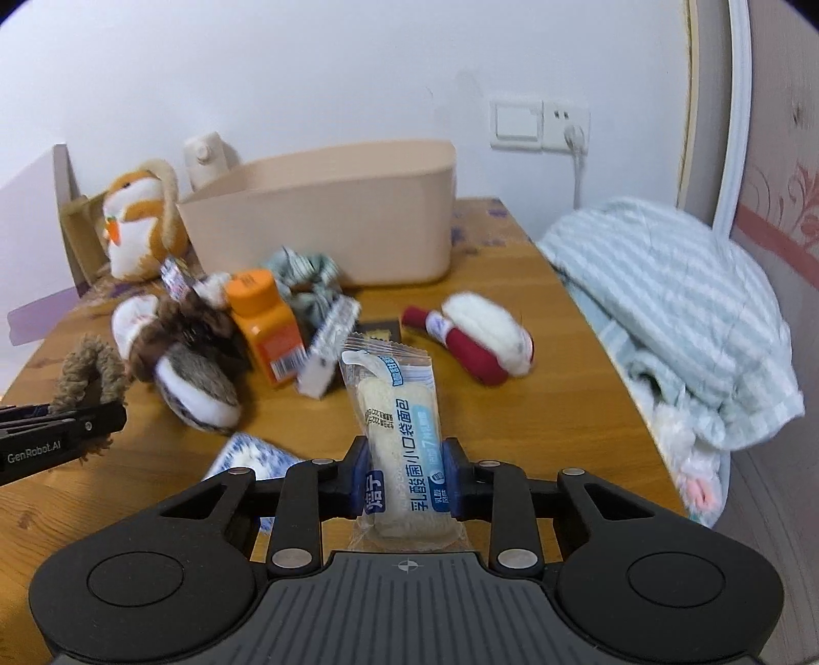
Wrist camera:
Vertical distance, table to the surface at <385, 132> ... 0.12 metres
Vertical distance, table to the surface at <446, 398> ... 0.00 metres
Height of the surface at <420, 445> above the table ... 0.09 metres
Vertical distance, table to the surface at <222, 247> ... 0.07 metres
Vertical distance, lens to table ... 0.19 metres
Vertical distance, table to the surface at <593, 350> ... 0.00 metres
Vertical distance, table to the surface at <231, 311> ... 0.06 metres
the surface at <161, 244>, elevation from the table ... 0.06 metres
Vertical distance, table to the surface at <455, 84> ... 0.19 metres
